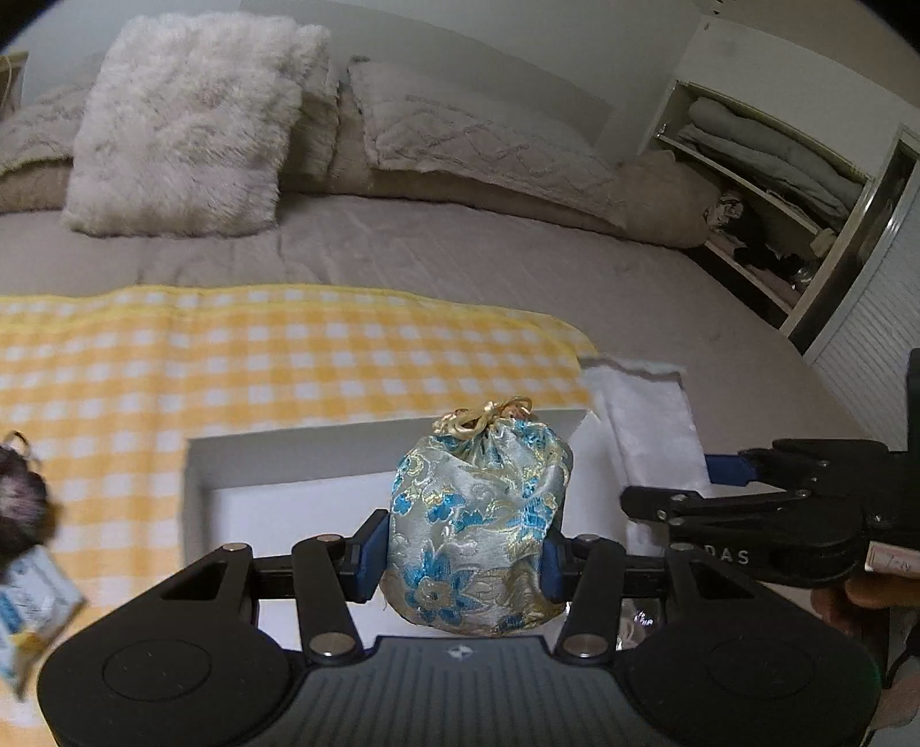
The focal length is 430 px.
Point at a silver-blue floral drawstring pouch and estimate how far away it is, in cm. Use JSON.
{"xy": [480, 488], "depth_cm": 12.8}
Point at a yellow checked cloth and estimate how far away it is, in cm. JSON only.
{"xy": [107, 382], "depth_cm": 26.9}
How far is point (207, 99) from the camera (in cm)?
36.8
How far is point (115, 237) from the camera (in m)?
0.409
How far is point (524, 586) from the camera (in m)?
0.121
